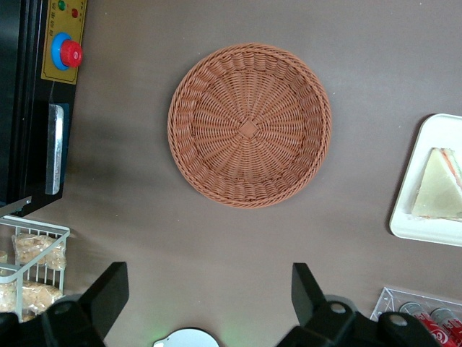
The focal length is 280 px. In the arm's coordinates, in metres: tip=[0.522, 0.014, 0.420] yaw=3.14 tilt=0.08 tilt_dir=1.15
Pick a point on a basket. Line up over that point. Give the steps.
Basket: at (249, 113)
Going straight down, the gripper lands at: (231, 156)
Gap right in the picture ~ 0.035 m
Gap up in the picture ~ 0.081 m
Picture right, in the arm's axes = (cos(yaw), sin(yaw)) = (cos(3.14), sin(3.14)) = (-1.000, 0.002)
Picture up, in the arm's axes = (-sin(yaw), cos(yaw)) = (-0.002, -1.000)
Move = gap right * picture right + gap up * picture up = 0.035 * (-1.000, 0.002) + 0.081 * (-0.002, -1.000) = (-0.035, -0.081) m
New position = tip + move = (0.522, 0.014) + (-0.035, -0.081) = (0.487, -0.067) m
Length of the move = sqrt((-0.035)**2 + (-0.081)**2) = 0.088 m
Lined up to begin with (within 0.02 m)? 0.088 >= 0.02, so no
